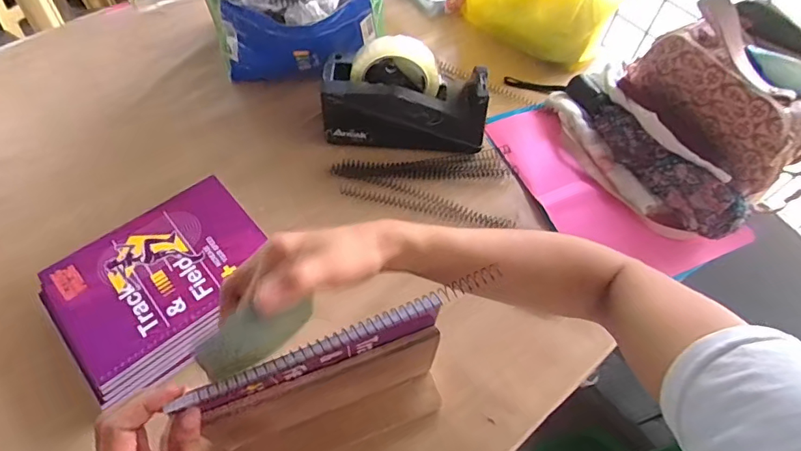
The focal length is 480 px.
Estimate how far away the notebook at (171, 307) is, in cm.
50.5
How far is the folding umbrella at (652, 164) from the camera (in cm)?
60.7
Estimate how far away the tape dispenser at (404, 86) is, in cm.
60.0
